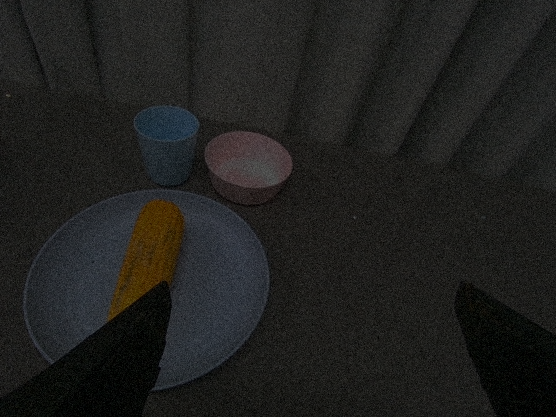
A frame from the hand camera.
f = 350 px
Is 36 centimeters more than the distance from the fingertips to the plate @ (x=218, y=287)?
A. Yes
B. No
A
